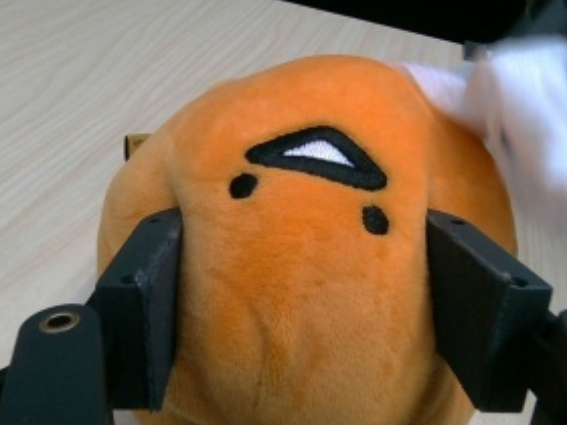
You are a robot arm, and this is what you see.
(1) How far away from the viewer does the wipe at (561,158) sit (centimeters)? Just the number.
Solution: 10.5
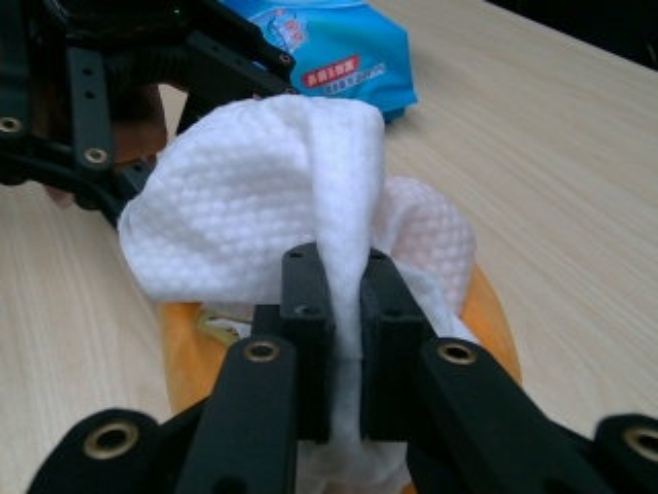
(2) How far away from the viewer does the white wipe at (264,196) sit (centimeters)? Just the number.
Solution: 10.5
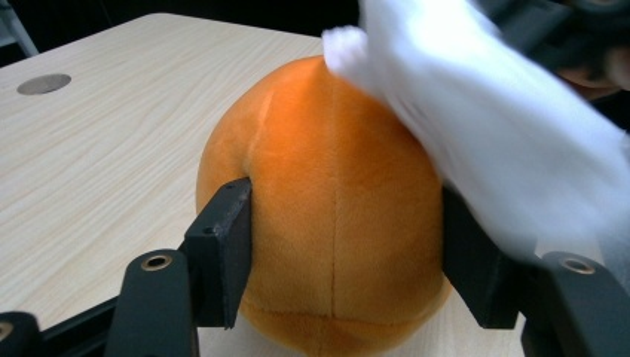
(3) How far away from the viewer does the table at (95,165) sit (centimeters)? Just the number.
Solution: 25.0
